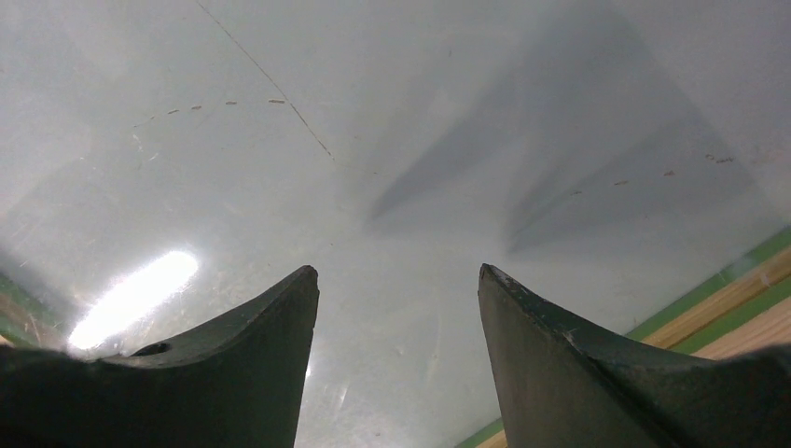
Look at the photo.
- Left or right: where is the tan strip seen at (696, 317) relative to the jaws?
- right
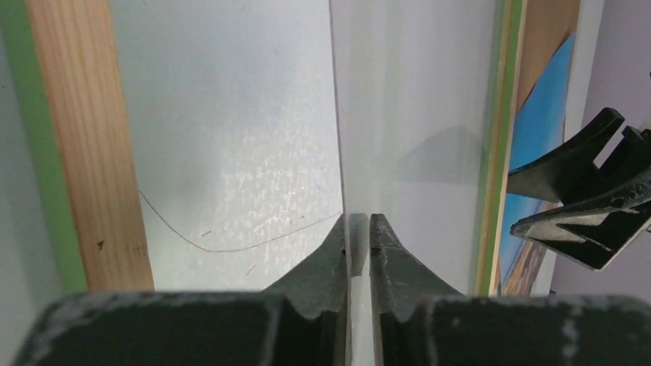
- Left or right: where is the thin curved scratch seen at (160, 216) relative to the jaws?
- left
